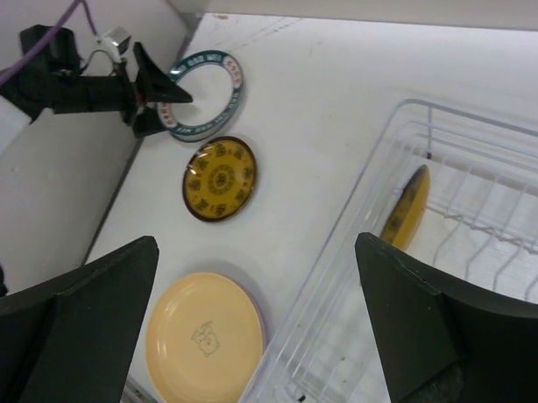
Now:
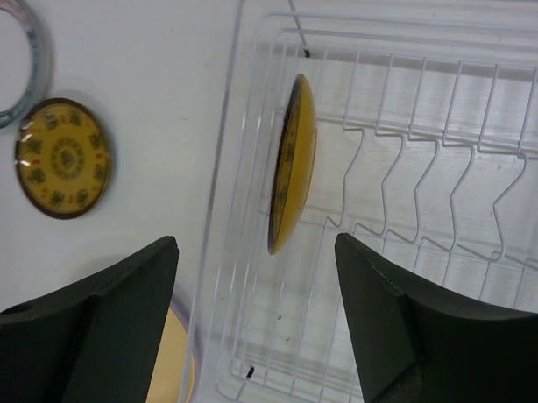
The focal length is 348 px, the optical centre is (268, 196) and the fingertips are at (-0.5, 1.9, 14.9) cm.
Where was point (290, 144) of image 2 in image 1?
[397, 217]
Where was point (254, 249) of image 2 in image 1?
[341, 291]
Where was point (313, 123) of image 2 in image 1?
[424, 204]
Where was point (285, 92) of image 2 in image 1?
[404, 178]
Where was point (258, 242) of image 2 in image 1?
[346, 286]
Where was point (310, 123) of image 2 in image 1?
[422, 203]
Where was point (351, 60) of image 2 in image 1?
[464, 169]
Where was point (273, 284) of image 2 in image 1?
[348, 327]
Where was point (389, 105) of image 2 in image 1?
[487, 211]
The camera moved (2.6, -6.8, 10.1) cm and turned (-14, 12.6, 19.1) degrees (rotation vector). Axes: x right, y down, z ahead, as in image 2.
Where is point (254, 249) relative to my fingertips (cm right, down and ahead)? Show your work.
Match in image 1: (341, 291)
Lens distortion: small
Without the rotation = (341, 291) rotated by (14, -12.6, -19.1) degrees = (275, 189)
Parallax in y = 189 - 249 = -60 px
Pixels from centre = 189 - 196 = -7 px
Depth = (focal length * move down - pixels from centre * move ahead) / parallax = (348 * (-6.8) - (-7) * 10.1) / (-60) = (-2366.4 - (-70.7)) / (-60) = -2295.7 / (-60) = 38.3 cm
Right of the camera = (x - centre x) * depth / focal length = (254 - 268) * 38.3 / 348 = -1.5 cm
Down from the camera = (y - centre y) * depth / focal length = (249 - 196) * 38.3 / 348 = 5.8 cm
From the fingertips = (right, down, depth) - fingertips = (-1.5, 5.8, 38.3) - (-0.5, 1.9, 14.9) = (-1.0, 3.9, 23.4) cm
Between the fingers? no
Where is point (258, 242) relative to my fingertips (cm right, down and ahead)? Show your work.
Match in image 1: (346, 286)
Lens distortion: small
Without the rotation = (346, 286) rotated by (14, -12.6, -19.1) degrees = (278, 183)
Parallax in y = 183 - 242 = -59 px
Pixels from centre = 183 - 196 = -13 px
Depth = (focal length * move down - pixels from centre * move ahead) / parallax = (348 * (-6.8) - (-13) * 10.1) / (-59) = (-2366.4 - (-131.3)) / (-59) = -2235.1 / (-59) = 37.9 cm
Right of the camera = (x - centre x) * depth / focal length = (258 - 268) * 37.9 / 348 = -1.1 cm
Down from the camera = (y - centre y) * depth / focal length = (242 - 196) * 37.9 / 348 = 5.0 cm
From the fingertips = (right, down, depth) - fingertips = (-1.1, 5.0, 37.9) - (-0.5, 1.9, 14.9) = (-0.6, 3.1, 23.0) cm
Between the fingers? no
